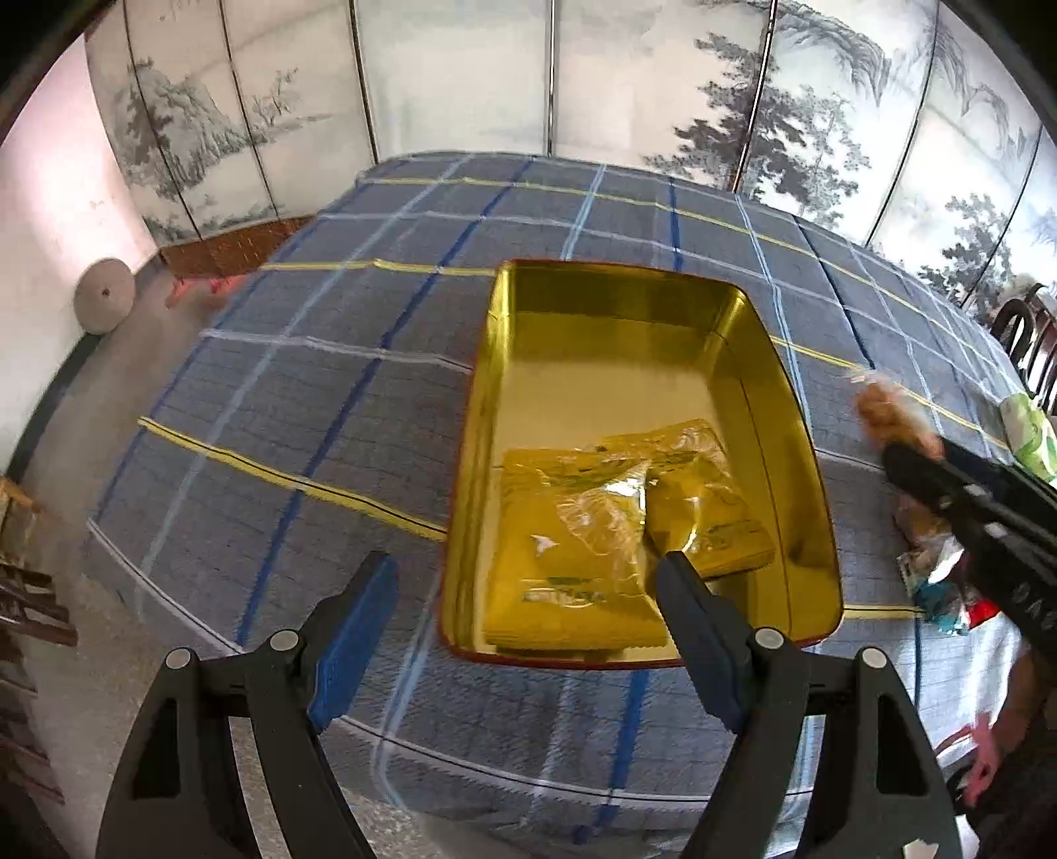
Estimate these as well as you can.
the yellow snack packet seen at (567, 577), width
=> 2 in.
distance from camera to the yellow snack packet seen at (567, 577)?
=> 6 in.
